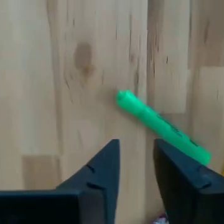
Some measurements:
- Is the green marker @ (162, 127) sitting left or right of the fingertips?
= right
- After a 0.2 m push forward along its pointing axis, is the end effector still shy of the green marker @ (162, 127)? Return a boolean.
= false
